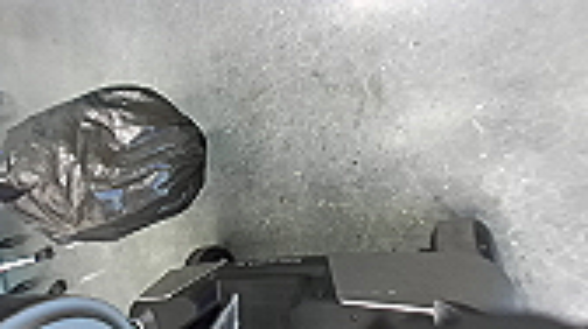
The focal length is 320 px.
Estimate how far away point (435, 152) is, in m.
0.541
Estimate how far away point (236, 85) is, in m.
0.745
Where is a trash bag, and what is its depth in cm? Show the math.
Pixel: (113, 166)
Edges: (73, 98), (129, 229)
Size in pixels = sqrt((129 - 73)^2 + (229 - 98)^2) = 142 px
Actual size ≈ 23.2 cm
Depth = focal length * actual size / size in pixels = 320 * 23.2 / 142 = 52.3 cm
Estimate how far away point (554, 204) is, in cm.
46.2
